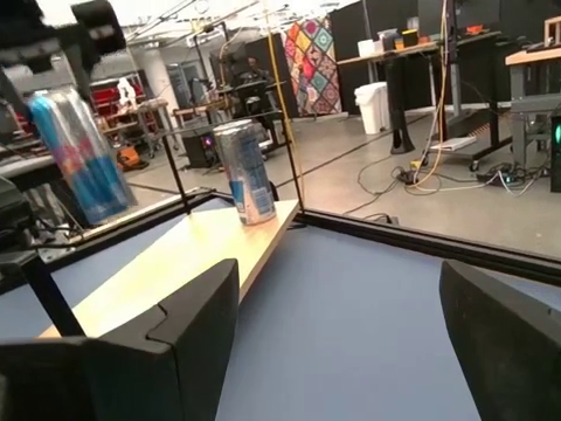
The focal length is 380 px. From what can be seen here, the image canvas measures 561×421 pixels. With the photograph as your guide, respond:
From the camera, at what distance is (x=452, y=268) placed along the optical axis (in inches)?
3.65

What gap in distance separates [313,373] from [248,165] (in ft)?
0.94

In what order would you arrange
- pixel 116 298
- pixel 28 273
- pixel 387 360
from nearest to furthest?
pixel 28 273 < pixel 387 360 < pixel 116 298

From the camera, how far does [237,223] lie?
1.842 feet

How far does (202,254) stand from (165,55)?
4.19 meters

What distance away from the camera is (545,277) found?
1.102 ft

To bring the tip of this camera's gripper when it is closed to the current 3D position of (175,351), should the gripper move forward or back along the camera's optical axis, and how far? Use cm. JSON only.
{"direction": "back", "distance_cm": 4.4}

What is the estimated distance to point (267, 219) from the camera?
1.780ft

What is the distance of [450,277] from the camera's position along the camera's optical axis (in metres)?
0.09

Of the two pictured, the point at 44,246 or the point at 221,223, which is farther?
the point at 44,246

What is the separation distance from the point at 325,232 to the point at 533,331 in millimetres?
496

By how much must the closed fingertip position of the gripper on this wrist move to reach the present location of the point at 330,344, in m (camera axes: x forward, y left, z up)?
(0.225, -0.026, -0.100)

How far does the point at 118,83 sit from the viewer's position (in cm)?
406.9

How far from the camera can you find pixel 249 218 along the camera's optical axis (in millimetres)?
536

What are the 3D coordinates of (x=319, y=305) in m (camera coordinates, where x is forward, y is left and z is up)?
(0.392, -0.041, -0.100)

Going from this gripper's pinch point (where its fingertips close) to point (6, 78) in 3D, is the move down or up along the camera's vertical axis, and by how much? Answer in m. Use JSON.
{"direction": "up", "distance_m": 0.149}

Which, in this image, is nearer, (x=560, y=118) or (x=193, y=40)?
(x=560, y=118)

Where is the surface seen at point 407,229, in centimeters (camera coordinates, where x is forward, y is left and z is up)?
(47.3, -16.3, -2.5)

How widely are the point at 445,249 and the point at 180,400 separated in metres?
0.41

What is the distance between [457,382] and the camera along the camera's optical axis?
26.1 cm

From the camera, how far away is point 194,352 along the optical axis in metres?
0.07

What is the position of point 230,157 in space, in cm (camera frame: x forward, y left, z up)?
(50.3, 6.4, 7.0)

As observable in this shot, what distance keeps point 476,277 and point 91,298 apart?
0.46m

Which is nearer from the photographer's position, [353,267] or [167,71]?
[353,267]

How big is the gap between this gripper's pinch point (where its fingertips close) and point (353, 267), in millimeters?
349

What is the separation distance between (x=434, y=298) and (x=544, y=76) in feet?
9.12

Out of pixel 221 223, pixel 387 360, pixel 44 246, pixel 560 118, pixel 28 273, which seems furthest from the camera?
pixel 560 118
